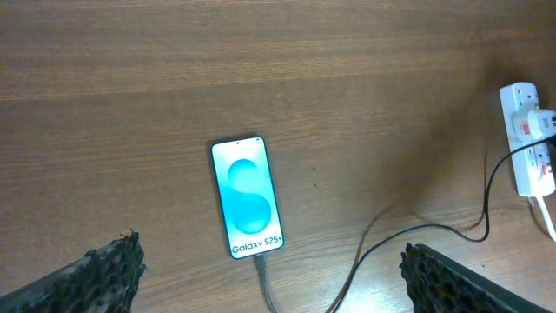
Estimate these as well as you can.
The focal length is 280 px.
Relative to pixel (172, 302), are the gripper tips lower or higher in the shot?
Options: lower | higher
higher
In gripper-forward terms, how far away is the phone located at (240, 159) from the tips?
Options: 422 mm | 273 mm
273 mm
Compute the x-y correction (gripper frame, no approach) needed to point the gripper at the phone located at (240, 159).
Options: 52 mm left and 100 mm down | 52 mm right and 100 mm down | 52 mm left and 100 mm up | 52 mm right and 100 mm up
52 mm left and 100 mm down
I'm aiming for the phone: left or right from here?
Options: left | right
left
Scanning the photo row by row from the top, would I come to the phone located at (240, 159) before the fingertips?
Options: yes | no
yes
